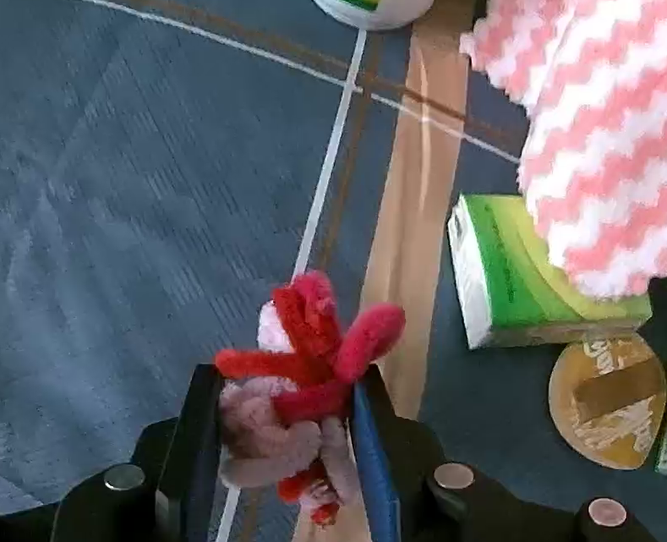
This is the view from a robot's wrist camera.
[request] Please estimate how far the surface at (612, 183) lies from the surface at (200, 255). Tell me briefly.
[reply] Estimated: 4.9 inches.
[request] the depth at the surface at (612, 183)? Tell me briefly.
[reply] Somewhere near 5.5 inches.
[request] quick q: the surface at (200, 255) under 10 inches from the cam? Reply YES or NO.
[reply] YES
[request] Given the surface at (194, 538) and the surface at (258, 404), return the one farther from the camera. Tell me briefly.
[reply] Looks like the surface at (258, 404).
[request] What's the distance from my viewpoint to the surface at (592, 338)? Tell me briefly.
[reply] Approximately 6.4 inches.
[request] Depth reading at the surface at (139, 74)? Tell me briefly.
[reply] Somewhere near 6.0 inches.
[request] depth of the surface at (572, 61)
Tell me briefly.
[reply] About 5.8 inches.
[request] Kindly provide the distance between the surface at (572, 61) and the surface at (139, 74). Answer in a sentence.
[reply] I get 5.6 inches.
